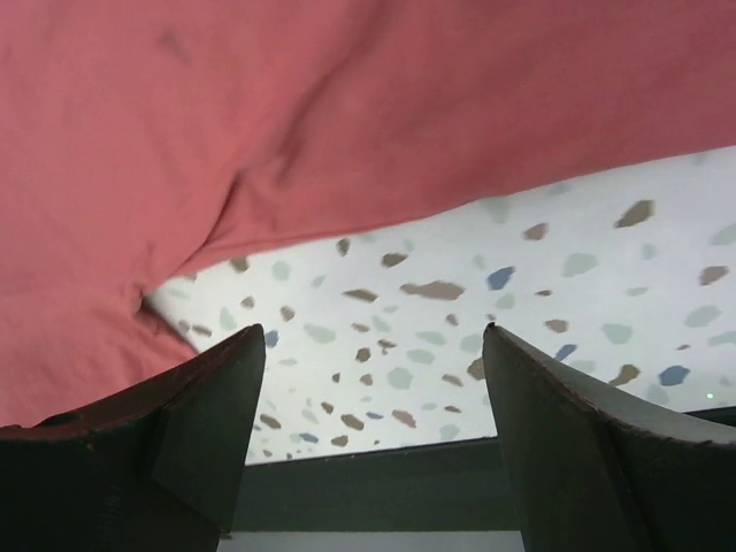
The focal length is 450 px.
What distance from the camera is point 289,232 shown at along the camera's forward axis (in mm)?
225

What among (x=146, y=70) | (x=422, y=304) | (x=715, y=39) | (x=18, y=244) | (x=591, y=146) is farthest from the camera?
(x=18, y=244)

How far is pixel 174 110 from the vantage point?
0.197 metres

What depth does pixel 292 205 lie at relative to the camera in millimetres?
214

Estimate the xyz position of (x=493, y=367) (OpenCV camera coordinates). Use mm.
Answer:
(36, 26, 138)

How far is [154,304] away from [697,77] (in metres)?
0.297

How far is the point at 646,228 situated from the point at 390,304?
122mm

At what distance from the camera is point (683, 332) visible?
207 millimetres

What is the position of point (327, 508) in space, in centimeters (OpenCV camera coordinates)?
(-4.6, 20.7, 41.2)

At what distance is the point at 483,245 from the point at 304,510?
1.121 feet

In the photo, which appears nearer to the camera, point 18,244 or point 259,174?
point 259,174

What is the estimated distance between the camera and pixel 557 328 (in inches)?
8.80

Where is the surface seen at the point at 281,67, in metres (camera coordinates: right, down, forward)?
(-0.037, -0.083, 0.174)

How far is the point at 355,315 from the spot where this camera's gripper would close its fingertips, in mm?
102

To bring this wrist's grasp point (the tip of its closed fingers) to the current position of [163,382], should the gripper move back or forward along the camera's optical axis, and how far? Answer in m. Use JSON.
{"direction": "back", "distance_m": 0.054}

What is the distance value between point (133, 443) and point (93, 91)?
19.3cm

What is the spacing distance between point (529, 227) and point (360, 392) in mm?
160

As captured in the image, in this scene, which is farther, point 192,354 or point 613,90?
point 192,354

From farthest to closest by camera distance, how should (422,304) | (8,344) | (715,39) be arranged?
(8,344) → (422,304) → (715,39)

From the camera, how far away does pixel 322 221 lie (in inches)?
8.49

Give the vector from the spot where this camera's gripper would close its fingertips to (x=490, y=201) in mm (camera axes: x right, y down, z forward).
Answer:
(49, -52, 40)

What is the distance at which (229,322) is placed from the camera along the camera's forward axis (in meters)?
0.281

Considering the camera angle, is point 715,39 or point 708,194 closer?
point 715,39

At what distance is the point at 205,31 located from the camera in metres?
0.172

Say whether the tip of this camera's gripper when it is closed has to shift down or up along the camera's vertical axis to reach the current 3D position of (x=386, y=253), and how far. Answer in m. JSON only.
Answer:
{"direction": "up", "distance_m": 0.032}

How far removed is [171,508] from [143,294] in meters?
0.233

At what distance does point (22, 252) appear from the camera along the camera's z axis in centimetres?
28.7
